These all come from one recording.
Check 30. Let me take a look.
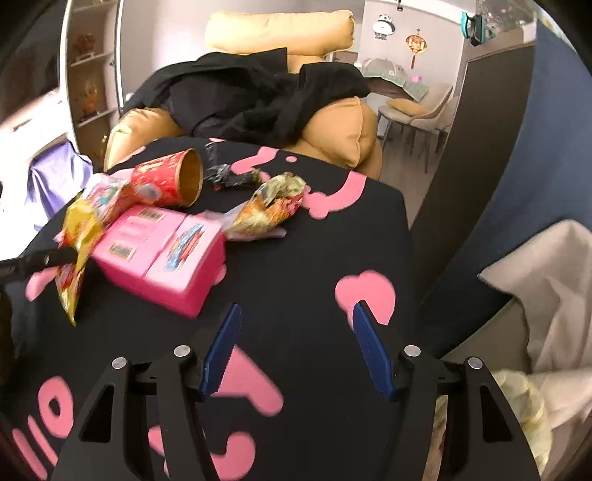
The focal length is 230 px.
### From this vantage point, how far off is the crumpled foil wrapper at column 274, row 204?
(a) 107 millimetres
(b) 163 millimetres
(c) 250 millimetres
c

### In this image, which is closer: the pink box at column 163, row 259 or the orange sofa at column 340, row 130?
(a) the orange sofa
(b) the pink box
b

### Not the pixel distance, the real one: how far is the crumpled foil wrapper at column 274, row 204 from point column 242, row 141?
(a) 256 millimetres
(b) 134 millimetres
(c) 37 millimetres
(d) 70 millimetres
a

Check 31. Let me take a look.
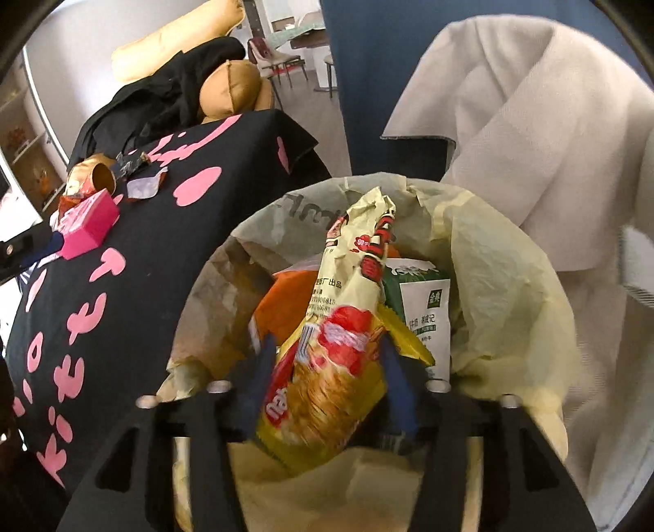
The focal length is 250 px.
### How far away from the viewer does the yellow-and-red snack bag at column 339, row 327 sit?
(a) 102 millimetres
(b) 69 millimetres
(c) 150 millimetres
a

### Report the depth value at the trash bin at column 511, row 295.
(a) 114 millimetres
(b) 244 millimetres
a

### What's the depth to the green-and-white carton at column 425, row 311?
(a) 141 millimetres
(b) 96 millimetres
a

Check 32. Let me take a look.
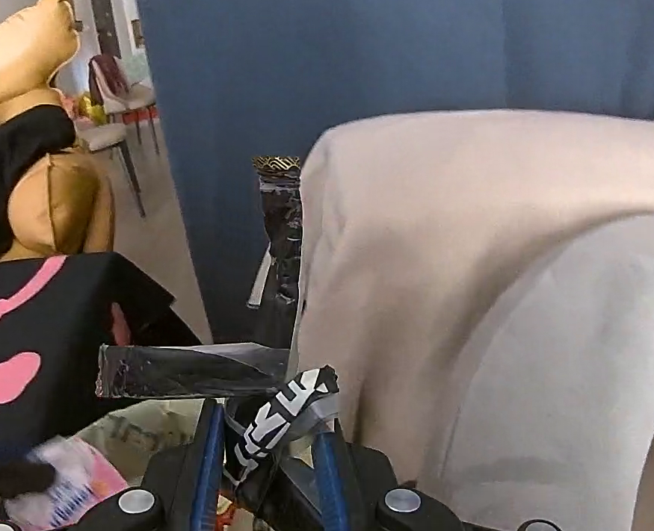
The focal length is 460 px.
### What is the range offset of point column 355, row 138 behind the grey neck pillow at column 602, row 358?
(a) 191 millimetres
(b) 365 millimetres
a

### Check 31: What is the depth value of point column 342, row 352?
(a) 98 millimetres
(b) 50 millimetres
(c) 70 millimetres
a

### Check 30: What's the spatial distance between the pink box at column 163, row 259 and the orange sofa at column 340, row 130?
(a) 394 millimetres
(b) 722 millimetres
a

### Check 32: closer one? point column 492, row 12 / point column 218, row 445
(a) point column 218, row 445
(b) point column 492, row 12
a

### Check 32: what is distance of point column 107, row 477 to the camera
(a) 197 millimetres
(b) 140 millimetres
a

